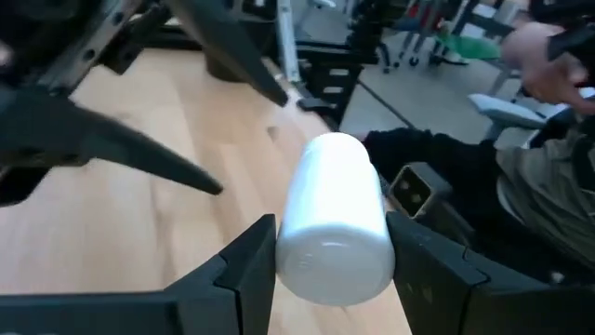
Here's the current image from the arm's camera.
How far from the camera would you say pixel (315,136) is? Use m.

0.41

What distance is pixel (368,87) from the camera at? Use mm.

2599

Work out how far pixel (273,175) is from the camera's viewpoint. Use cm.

33

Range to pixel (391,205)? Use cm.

33

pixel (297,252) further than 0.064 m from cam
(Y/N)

Y

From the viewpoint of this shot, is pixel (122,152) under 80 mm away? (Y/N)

N

